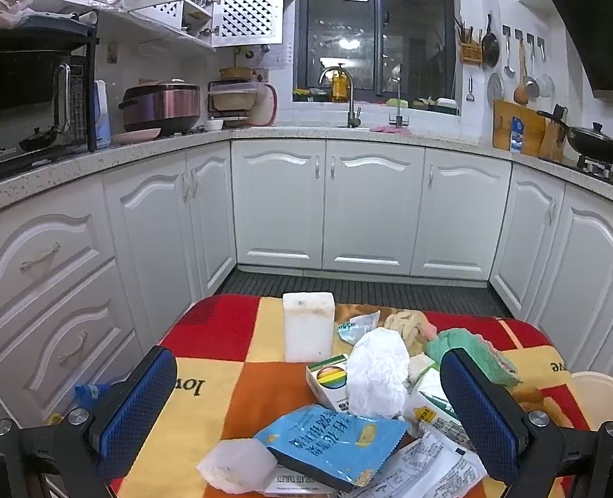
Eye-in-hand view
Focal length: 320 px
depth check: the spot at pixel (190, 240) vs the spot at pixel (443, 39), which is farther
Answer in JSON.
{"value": "spot at pixel (443, 39)"}
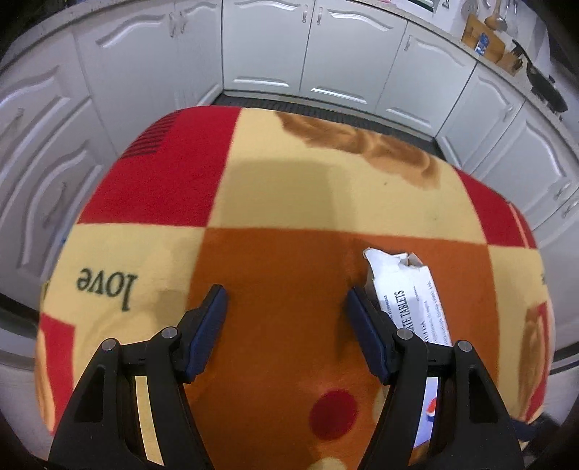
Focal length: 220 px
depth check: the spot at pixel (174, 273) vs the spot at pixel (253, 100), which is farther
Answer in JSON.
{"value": "spot at pixel (253, 100)"}
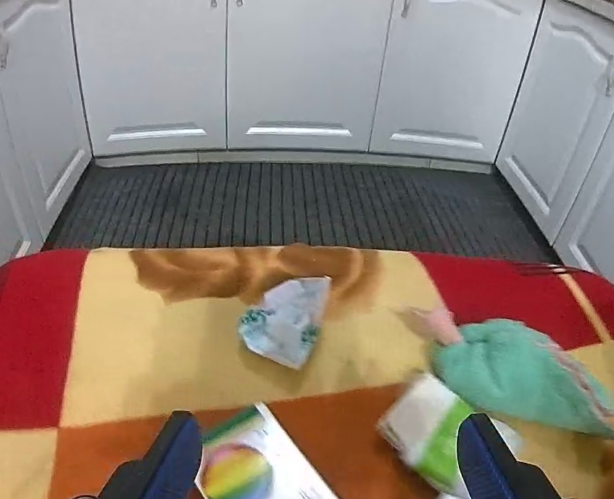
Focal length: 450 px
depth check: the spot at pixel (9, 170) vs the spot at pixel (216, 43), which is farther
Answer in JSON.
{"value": "spot at pixel (216, 43)"}
